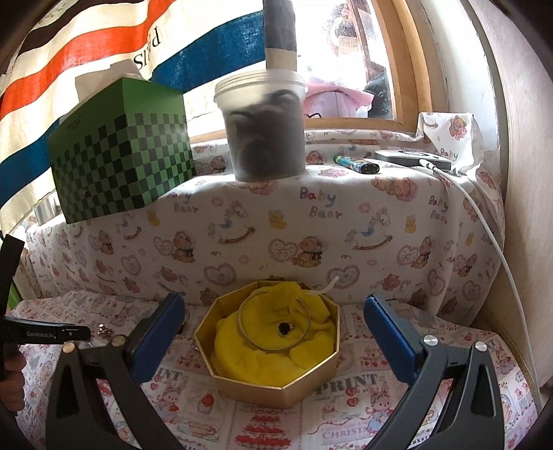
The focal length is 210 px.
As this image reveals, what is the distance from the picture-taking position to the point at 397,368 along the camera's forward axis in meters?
0.062

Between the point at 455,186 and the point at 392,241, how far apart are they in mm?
87

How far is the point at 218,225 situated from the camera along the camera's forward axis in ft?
0.649

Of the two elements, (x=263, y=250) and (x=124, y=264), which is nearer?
(x=263, y=250)

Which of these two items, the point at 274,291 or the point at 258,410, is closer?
the point at 258,410

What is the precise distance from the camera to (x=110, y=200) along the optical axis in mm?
169

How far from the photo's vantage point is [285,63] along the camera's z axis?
0.522ft

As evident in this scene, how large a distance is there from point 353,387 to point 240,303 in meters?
0.139

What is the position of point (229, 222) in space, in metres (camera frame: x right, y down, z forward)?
(-0.043, -0.010, 0.196)

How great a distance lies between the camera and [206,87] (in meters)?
0.215

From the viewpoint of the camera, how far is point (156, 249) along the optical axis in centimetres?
21.5

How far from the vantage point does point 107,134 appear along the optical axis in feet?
0.448

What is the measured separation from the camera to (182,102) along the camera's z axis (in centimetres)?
23.0

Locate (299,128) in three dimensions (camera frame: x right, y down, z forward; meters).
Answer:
(0.024, -0.102, 0.188)

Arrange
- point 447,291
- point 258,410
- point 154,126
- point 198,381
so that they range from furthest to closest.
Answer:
point 447,291 → point 154,126 → point 198,381 → point 258,410

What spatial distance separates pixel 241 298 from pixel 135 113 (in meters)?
0.215

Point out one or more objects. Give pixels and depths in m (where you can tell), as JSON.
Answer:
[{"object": "bear-print covered ledge", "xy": [311, 215], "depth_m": 0.180}, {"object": "green checkered box", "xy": [121, 152], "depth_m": 0.146}, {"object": "dark-stoned ring", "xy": [283, 327]}, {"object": "gold octagonal box", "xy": [311, 387], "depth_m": 0.126}, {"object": "frosted tub", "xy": [264, 125], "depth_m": 0.173}, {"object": "thin bangle", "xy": [253, 343]}]

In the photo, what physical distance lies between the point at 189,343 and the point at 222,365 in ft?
0.239
